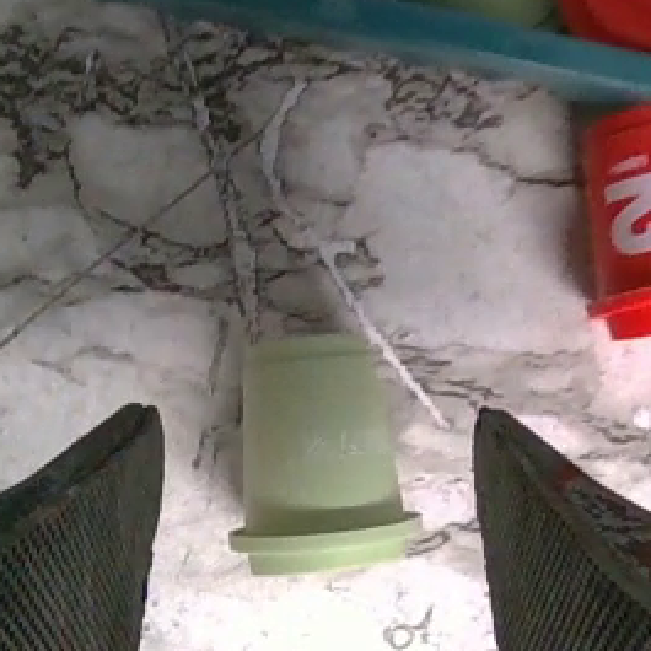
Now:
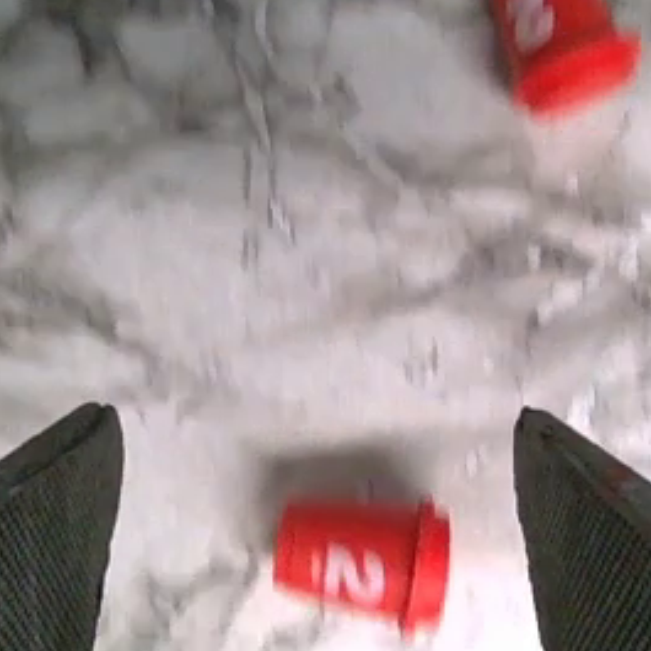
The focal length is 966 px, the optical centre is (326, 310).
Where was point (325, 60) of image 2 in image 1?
[348, 209]
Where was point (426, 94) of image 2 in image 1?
[474, 276]
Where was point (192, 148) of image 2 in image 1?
[150, 305]
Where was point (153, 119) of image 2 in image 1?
[103, 258]
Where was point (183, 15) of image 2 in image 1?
[165, 124]
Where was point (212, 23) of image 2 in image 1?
[203, 139]
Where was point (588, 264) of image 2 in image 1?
hidden
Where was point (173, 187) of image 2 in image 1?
[115, 355]
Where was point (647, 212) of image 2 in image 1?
out of view
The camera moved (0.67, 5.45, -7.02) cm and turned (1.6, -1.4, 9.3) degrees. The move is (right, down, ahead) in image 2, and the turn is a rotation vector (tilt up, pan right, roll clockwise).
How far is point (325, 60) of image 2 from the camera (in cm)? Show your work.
Same point in image 1: (348, 209)
Lens distortion: small
With the camera's turn undone = (348, 209) rotated by (-1.6, 1.4, -9.3) degrees = (357, 232)
Shift in y = 232 − 60 = 172 px
Pixels from centre = 232 − 310 = -78 px
Depth = (focal length × move down − pixels from centre × move ahead) / shift = (966 × 5.45 − (-78) × (-7.02)) / 172 = (5264.7 − 547.56) / 172 = 4717.14 / 172 = 27.4 cm
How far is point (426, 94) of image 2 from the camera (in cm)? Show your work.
Same point in image 1: (474, 276)
Lens distortion: small
With the camera's turn undone = (474, 276) rotated by (-1.6, 1.4, -9.3) degrees = (493, 277)
Shift in y = 277 − 94 = 183 px
Pixels from centre = 277 − 310 = -33 px
Depth = (focal length × move down − pixels from centre × move ahead) / shift = (966 × 5.45 − (-33) × (-7.02)) / 183 = (5264.7 − 231.66) / 183 = 5033.04 / 183 = 27.5 cm
